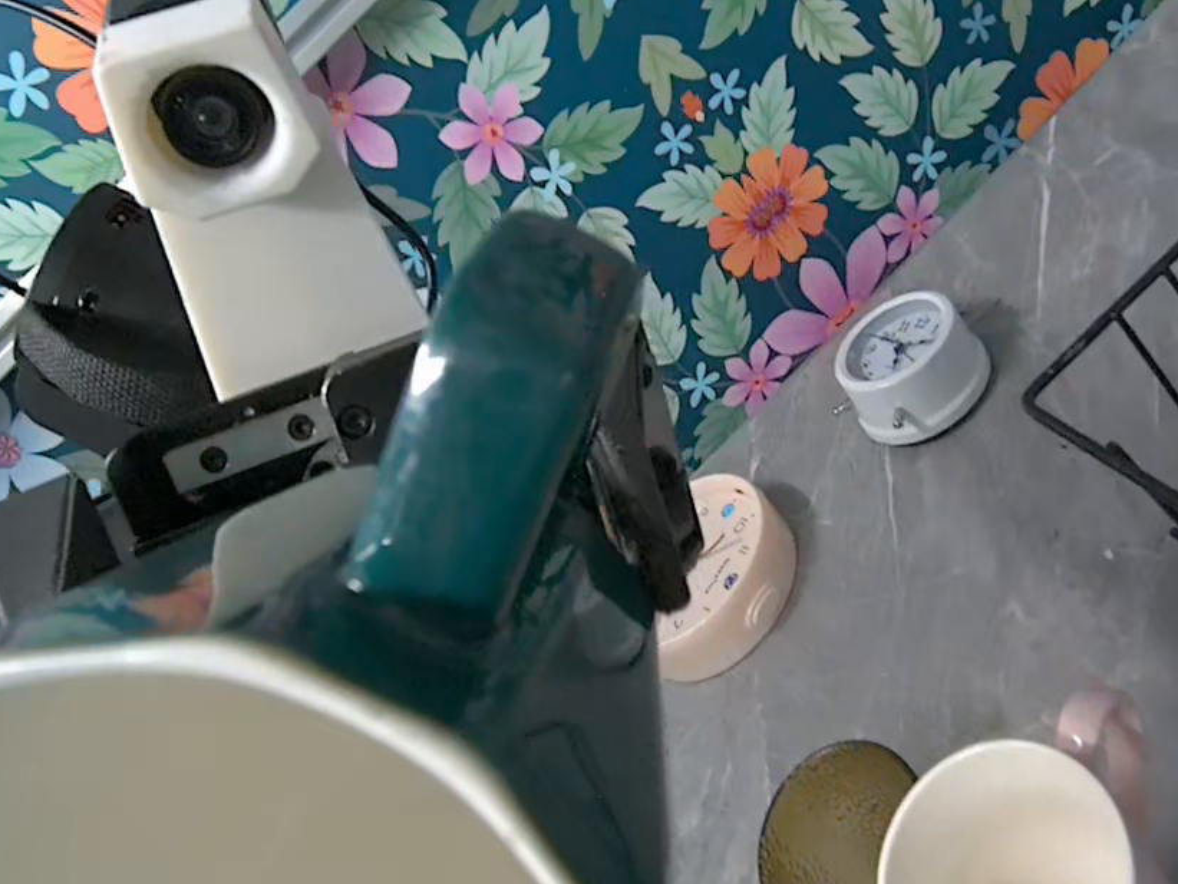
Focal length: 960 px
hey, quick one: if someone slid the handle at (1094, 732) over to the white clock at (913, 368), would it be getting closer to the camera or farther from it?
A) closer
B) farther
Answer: B
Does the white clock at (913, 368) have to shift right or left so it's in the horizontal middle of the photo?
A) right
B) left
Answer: B
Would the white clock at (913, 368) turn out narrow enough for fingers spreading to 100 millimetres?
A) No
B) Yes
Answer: B
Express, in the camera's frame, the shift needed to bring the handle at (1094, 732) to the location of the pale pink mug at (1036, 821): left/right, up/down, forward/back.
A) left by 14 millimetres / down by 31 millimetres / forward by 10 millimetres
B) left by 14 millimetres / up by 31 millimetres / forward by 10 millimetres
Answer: A
